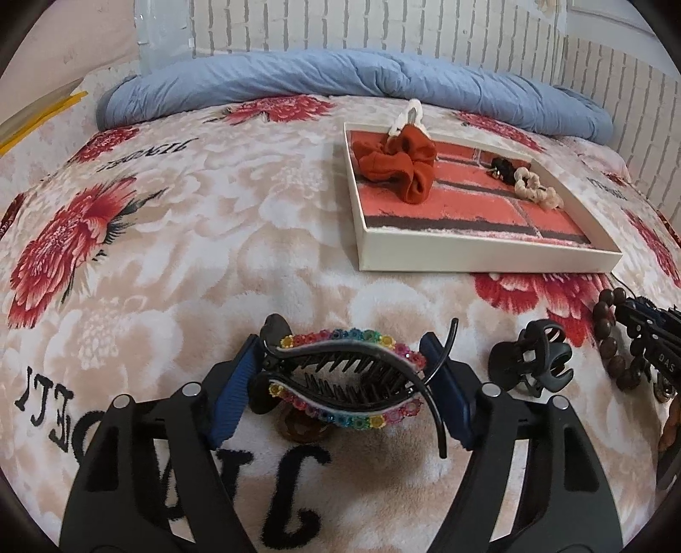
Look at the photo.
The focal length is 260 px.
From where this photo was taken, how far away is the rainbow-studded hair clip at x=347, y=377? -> 3.9 inches
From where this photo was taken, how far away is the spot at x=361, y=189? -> 9.8 inches
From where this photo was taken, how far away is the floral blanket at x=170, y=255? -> 7.0 inches
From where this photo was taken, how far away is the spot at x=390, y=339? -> 3.7 inches
